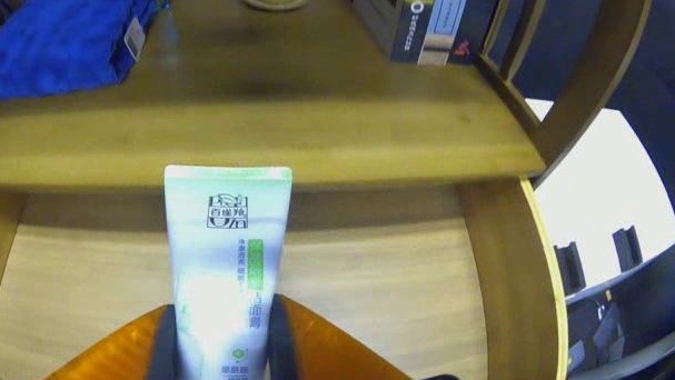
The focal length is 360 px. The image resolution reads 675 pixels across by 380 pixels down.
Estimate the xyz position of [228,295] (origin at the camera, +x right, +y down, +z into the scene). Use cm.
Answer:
(-3.7, 4.5, 12.4)

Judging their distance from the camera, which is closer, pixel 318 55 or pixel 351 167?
pixel 351 167

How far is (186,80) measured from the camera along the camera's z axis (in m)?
0.323

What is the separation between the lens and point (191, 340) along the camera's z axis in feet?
0.384

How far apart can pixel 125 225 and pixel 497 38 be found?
487 mm

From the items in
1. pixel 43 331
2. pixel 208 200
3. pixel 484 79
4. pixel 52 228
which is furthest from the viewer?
pixel 484 79

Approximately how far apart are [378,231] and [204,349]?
30.6cm

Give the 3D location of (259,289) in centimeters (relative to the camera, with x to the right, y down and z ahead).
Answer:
(-2.7, 4.2, 12.8)

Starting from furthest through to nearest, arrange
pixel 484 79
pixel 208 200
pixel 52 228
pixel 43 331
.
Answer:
pixel 484 79
pixel 52 228
pixel 43 331
pixel 208 200

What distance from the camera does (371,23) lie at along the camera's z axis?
41.9cm

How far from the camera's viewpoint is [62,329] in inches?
10.58

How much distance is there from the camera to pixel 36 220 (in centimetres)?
32.3

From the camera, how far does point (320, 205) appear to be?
415 mm

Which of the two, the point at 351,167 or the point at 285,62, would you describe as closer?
the point at 351,167

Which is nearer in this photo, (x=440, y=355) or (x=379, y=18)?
(x=440, y=355)

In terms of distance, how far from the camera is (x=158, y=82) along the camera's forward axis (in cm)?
31.4

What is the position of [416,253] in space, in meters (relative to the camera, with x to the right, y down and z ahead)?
(0.092, 0.081, 0.400)

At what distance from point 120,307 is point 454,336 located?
0.352 m

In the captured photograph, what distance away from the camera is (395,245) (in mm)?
403

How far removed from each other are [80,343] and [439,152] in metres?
0.402

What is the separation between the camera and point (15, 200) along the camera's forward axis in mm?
304

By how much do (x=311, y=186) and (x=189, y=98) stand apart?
0.500ft

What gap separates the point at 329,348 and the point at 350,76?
0.317m
